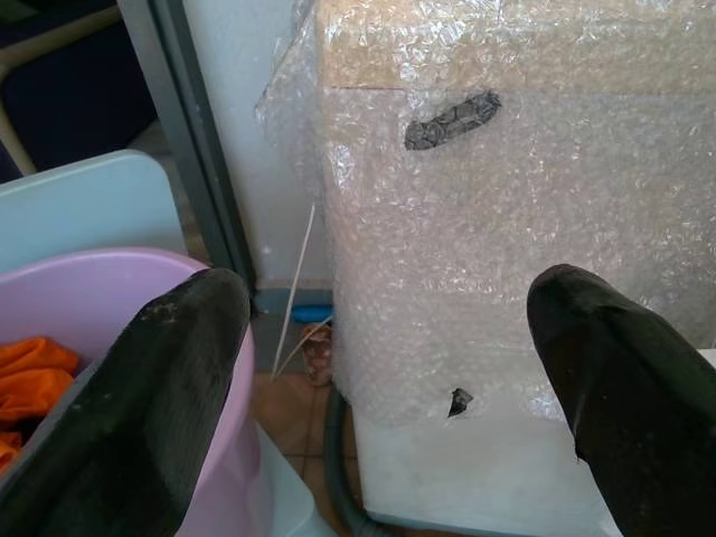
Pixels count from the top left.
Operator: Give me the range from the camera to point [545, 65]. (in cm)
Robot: about 22.7 centimeters
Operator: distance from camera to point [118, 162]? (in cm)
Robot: about 47.7 centimeters
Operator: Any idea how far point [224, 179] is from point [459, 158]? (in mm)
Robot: about 728 millimeters
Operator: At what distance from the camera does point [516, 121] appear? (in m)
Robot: about 0.243 meters
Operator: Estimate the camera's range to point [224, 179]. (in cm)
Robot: about 90.1 centimeters
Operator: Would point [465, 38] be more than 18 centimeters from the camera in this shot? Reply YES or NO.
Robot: YES
